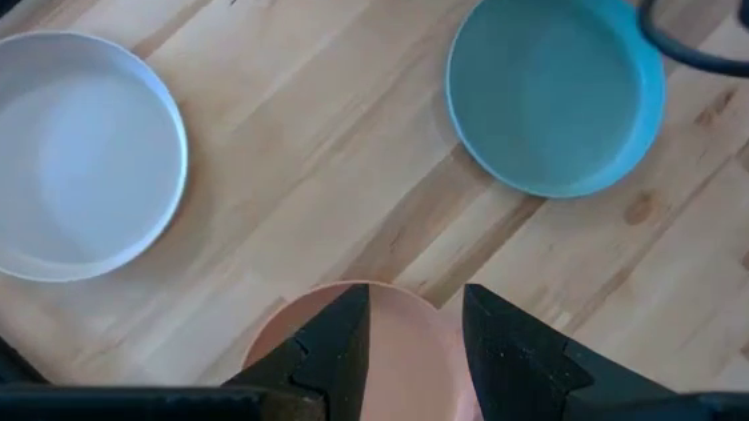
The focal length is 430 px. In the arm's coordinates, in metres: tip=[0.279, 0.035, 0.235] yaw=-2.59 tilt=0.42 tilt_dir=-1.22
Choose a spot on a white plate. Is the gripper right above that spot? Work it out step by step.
White plate: pixel (69, 139)
Spot straight below the gripper: (369, 270)
Gap right in the image ≈ -0.235 m
Gap up in the image ≈ 0.102 m
Image right, in the arm's axes = (cos(yaw), sin(yaw)) = (cos(-2.59), sin(-2.59)) = (-0.852, -0.524)
Image up, in the arm's axes = (-sin(yaw), cos(yaw)) = (0.524, -0.852)
Move = gap right × image right + gap up × image up = -0.235 × (-0.852, -0.524) + 0.102 × (0.524, -0.852) = (0.254, 0.036) m
New position = tip + move = (0.279, 0.035) + (0.254, 0.036) = (0.533, 0.071) m
Length of the move = √(0.254² + 0.036²) = 0.257 m
Lined up (within 0.02 m)? 0.257 ≥ 0.02, so no
